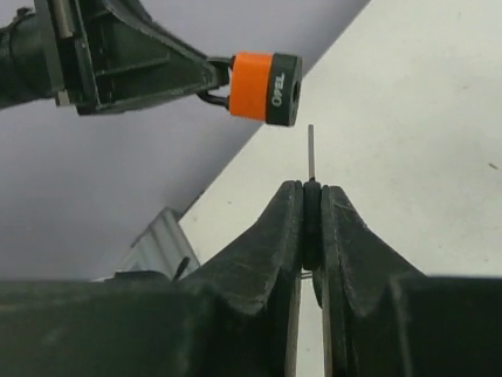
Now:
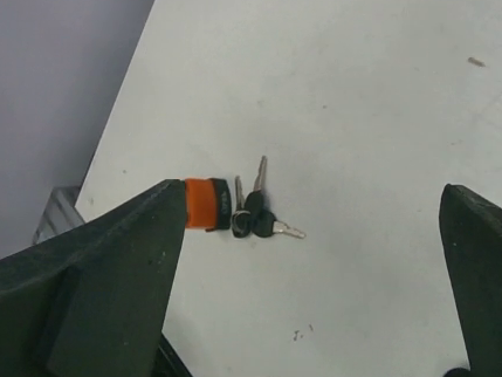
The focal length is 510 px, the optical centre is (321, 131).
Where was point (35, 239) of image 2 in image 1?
[137, 240]
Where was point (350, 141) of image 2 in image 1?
[404, 200]
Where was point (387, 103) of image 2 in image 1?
[434, 181]
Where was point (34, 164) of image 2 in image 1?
[163, 183]
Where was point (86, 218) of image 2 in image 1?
[186, 230]
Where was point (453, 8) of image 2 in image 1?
[486, 134]
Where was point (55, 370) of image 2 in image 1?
on the gripper
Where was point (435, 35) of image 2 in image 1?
[472, 147]
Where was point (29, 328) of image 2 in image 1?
on the gripper
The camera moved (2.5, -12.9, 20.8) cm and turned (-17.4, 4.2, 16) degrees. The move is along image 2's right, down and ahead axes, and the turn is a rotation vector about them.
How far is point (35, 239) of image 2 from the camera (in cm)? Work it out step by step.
Same point in image 1: (137, 240)
Lens distortion: small
Corrected for the turn = (137, 240) rotated by (17.4, -4.2, -16) degrees = (117, 137)
Disparity in y = 137 − 239 = -102 px
Pixels from centre = 137 − 131 = 6 px
Depth = (focal length × move down − pixels from centre × move ahead) ÷ disparity = (510 × (-12.9) − 6 × 20.8) ÷ (-102) = (-6579 − 124.8) ÷ (-102) = -6703.8 ÷ (-102) = 65.7 cm
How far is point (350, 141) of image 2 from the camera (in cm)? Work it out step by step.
Same point in image 1: (404, 200)
Lens distortion: small
Corrected for the turn = (404, 200) rotated by (17.4, -4.2, -16) degrees = (361, 25)
Disparity in y = 25 − 141 = -116 px
Pixels from centre = 25 − 131 = -106 px
Depth = (focal length × move down − pixels from centre × move ahead) ÷ disparity = (510 × (-12.9) − (-106) × 20.8) ÷ (-116) = (-6579 − (-2204.8)) ÷ (-116) = -4374.2 ÷ (-116) = 37.7 cm
